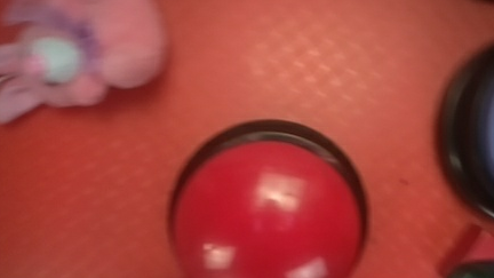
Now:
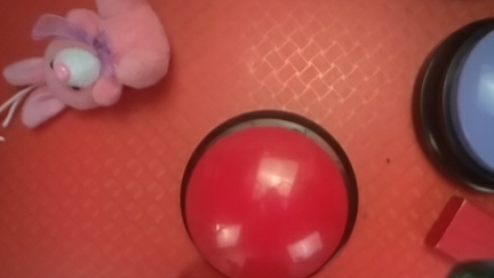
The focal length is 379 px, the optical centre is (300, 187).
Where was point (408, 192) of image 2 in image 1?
[423, 218]
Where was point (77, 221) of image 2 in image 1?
[51, 230]
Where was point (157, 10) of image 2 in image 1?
out of view
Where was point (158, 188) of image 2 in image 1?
[144, 198]
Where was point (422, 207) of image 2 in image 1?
[437, 235]
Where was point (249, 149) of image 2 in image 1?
[252, 167]
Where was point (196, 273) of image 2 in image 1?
out of view
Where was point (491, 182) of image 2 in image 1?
out of view
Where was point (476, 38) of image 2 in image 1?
out of view
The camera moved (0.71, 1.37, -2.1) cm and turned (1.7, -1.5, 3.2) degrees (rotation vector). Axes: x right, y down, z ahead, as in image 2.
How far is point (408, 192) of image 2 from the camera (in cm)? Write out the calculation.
Match in image 1: (423, 218)
Lens distortion: small
Without the rotation = (423, 218) rotated by (-1.7, 1.5, -3.2) degrees = (436, 222)
Shift in y = 222 − 192 = 30 px
Pixels from centre = 222 − 187 = 35 px
Depth = (focal length × move down − pixels from centre × move ahead) ÷ shift = (379 × 1.37 − 35 × (-2.1)) ÷ 30 = (519.23 − (-73.5)) ÷ 30 = 592.73 ÷ 30 = 19.8 cm
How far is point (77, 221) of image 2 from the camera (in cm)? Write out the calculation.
Match in image 1: (51, 230)
Lens distortion: too large to triangulate
Depth ≈ 19.4 cm
